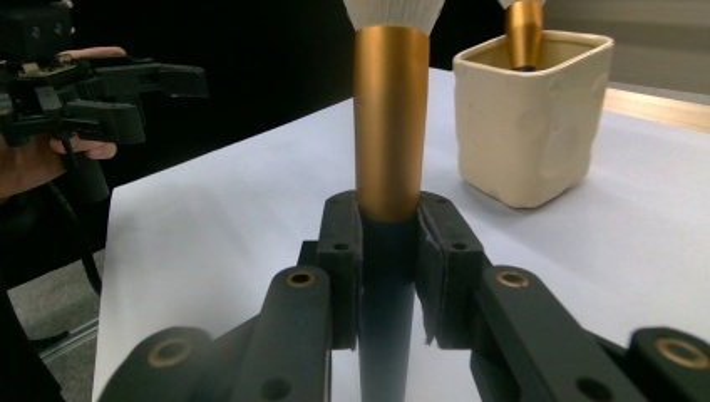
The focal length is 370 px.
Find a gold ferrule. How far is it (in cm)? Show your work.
Pixel: (391, 82)
Endpoints: (391, 27), (391, 221)
Size in the image = 221 - 27 = 194 px
Physical size ≈ 4.1 cm
Depth = focal length · physical size / size in the image = 370 · 4.1 / 194 = 7.8 cm
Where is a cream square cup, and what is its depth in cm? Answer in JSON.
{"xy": [528, 113], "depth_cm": 22.7}
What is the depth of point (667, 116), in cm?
37.3
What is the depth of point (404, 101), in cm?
7.6
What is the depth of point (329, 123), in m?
0.49
